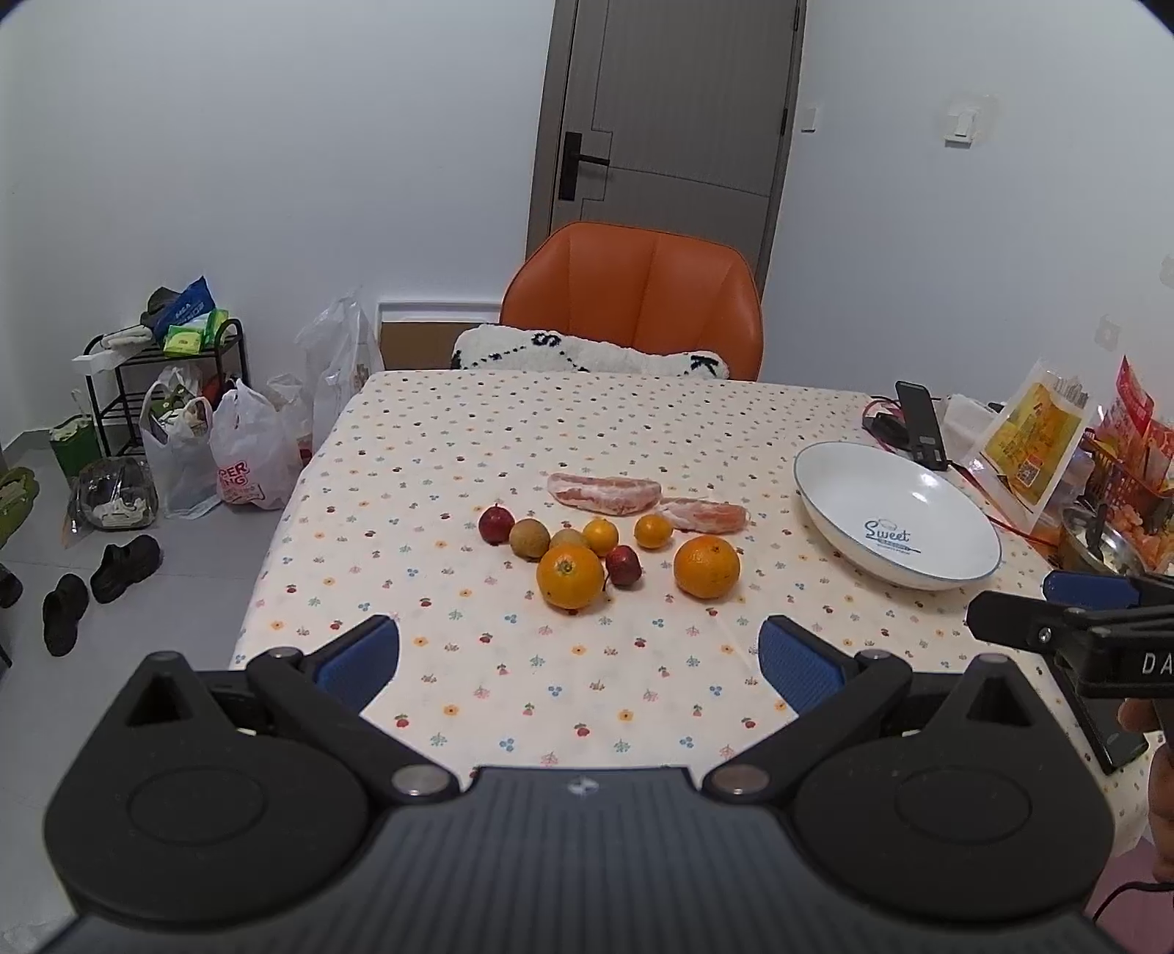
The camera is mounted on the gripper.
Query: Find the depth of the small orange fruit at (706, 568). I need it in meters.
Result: 0.329 m.
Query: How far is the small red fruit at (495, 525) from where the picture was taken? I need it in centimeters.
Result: 36.3 cm.
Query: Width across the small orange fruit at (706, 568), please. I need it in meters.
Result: 0.042 m.
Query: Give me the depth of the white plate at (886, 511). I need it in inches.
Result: 17.8 in.
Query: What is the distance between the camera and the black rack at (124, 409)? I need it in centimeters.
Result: 152.2 cm.
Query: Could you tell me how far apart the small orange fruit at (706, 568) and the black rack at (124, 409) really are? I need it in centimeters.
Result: 221.4 cm.
